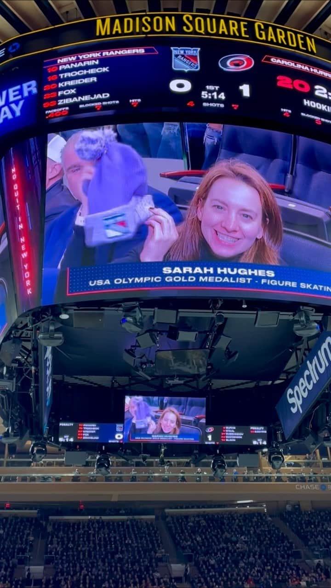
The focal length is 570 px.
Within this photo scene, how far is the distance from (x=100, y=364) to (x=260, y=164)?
5343mm

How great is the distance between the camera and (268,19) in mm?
9789

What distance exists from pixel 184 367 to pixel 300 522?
60.3 ft

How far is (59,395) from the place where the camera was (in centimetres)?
1223

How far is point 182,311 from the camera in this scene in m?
8.20

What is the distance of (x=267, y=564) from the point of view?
2227 cm

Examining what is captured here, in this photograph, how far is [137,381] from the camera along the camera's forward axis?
1213cm

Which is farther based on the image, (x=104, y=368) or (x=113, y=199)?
(x=104, y=368)

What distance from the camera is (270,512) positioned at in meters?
26.9

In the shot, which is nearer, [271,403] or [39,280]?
[39,280]

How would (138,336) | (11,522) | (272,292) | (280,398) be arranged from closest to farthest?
(272,292) → (138,336) → (280,398) → (11,522)

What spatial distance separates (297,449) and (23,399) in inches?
251

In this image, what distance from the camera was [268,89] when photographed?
8.85 m

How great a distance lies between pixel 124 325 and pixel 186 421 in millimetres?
4522

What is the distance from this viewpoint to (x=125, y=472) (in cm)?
2273

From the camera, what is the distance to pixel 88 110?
854 centimetres

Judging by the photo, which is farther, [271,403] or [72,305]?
[271,403]

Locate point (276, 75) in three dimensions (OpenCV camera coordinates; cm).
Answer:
(175, -346, 898)

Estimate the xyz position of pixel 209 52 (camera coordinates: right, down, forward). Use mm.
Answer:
(701, -3815, 8977)

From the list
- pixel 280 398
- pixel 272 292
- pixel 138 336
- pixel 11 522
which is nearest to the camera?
pixel 272 292

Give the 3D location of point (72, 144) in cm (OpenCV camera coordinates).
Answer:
(-138, -221, 841)

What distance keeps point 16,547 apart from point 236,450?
1335 centimetres

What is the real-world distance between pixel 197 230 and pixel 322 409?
5.65 m
